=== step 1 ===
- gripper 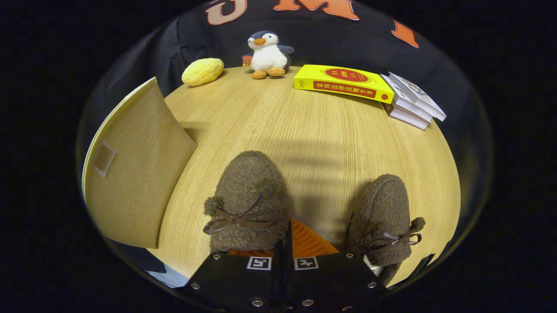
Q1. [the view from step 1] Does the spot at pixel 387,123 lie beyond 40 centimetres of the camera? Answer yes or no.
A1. No

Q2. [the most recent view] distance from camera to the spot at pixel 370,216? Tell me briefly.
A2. 11.5 centimetres or so.

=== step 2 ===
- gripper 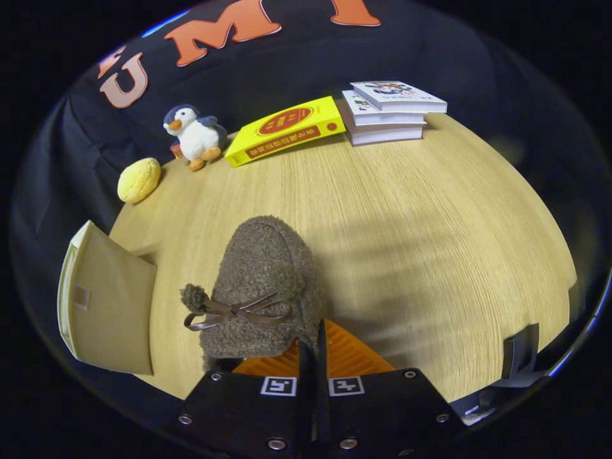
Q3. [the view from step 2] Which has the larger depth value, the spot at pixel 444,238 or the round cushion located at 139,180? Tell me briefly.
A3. The round cushion located at 139,180 is more distant.

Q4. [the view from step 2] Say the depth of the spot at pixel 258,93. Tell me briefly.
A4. Depth: 54.2 centimetres.

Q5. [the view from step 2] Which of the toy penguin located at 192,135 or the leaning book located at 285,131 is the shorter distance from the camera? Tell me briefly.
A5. The leaning book is nearer the lens.

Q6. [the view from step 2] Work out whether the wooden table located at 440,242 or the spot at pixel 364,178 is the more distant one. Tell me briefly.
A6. It's the spot at pixel 364,178.

